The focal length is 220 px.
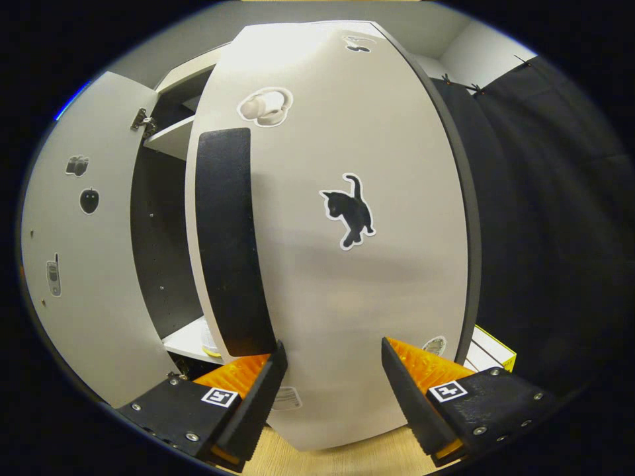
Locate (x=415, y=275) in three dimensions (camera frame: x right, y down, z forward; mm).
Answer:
(80, 35, 157)

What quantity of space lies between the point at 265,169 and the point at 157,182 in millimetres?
449

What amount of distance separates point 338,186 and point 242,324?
0.408ft

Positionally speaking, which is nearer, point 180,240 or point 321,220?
point 321,220

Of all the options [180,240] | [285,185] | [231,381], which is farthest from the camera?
[180,240]

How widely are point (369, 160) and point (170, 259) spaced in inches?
20.48

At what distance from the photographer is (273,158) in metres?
0.144

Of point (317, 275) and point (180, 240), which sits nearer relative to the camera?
point (317, 275)

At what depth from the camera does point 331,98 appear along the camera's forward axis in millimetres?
143

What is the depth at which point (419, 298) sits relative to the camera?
15.8 centimetres

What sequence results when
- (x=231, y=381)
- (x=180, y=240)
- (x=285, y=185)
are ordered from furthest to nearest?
1. (x=180, y=240)
2. (x=285, y=185)
3. (x=231, y=381)

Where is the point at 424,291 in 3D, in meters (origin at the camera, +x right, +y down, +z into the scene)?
(0.091, 0.052, 0.158)

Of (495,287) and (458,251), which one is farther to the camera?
(495,287)

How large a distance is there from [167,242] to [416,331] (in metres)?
0.550

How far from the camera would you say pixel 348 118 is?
0.478 ft

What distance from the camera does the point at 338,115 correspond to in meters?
0.145

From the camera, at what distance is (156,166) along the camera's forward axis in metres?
0.379

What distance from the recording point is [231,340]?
0.110 meters

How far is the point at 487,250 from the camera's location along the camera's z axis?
61.2 centimetres

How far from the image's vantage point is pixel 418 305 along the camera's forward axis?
159mm

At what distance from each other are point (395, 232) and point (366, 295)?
0.198 ft

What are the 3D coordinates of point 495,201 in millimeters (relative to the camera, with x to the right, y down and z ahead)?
(649, -160, 555)

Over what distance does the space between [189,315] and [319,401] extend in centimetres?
47.3
